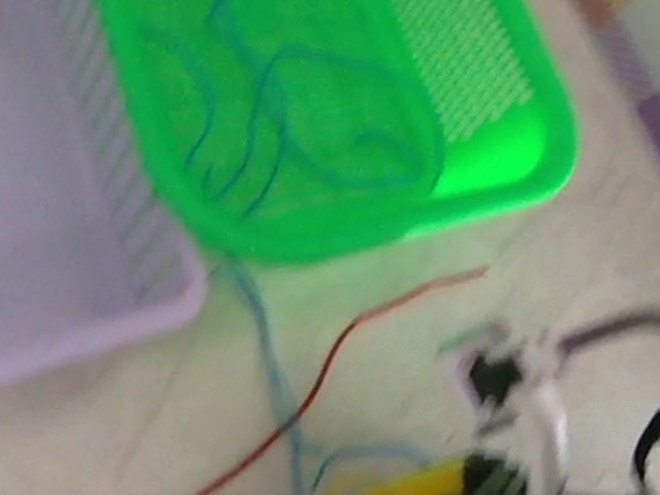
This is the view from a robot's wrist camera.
Judging by the camera view, is the white basket at (14, 249) farther away than 59 centimeters from the gripper's fingertips, straight-line? Yes or no? -> No
Along the horizontal axis of the image, is the green basket at (341, 86) left or right of the white basket at (14, 249)? -> Right
After the gripper moves 80 centimeters in its pointing direction, are the fingertips beyond the point level with the green basket at (341, 86)? Yes or no? -> Yes
